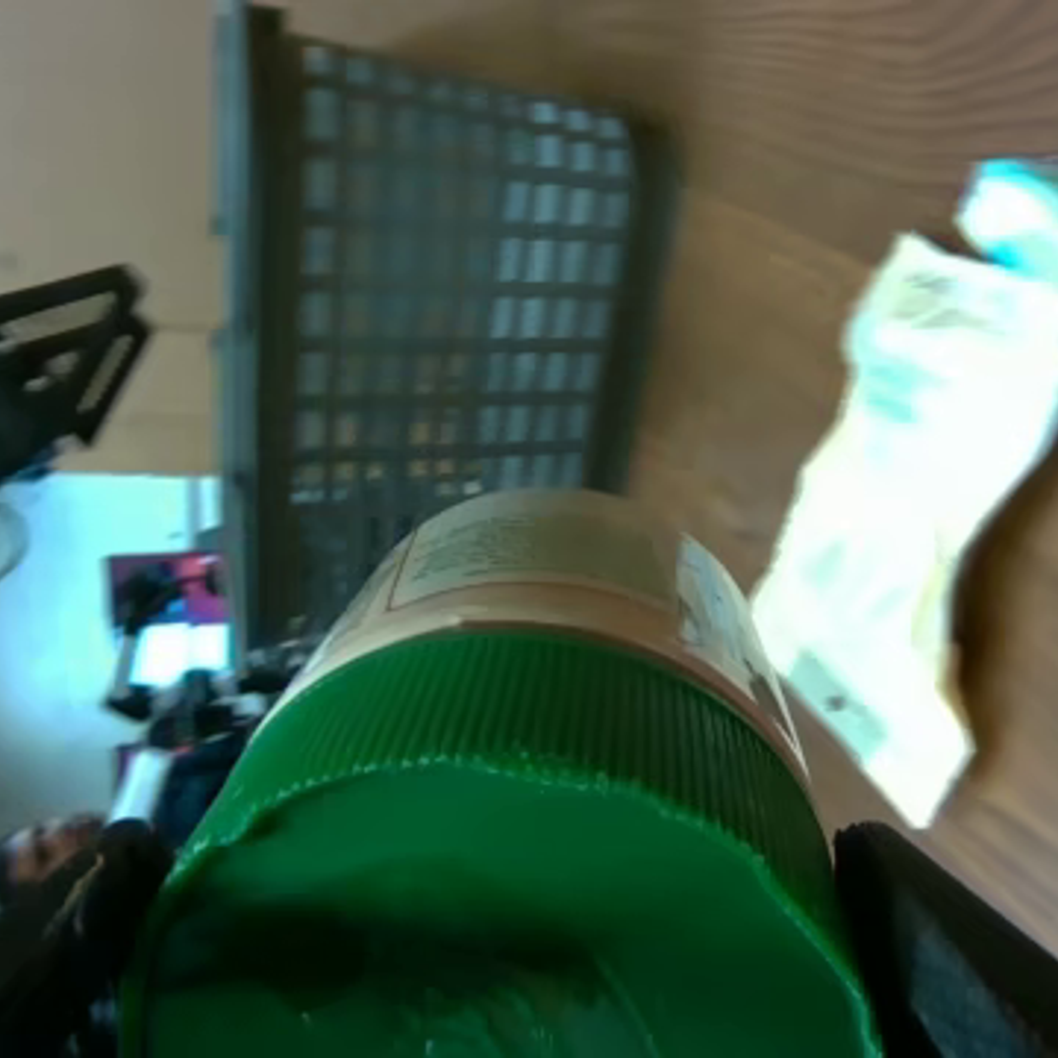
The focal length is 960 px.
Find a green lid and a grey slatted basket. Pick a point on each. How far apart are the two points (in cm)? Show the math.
Green lid: at (506, 862), depth: about 7.4 cm
Grey slatted basket: at (448, 207), depth: about 55.5 cm
Offset across the image: about 21.6 cm
Depth offset = 55.5 - 7.4 = 48.1 cm
Distance = sqrt(offset across the image^2 + depth offset^2) = sqrt(21.6^2 + 48.1^2) = 52.7 cm
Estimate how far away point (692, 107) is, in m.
0.602
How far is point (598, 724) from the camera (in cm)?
7.7
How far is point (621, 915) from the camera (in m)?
0.074
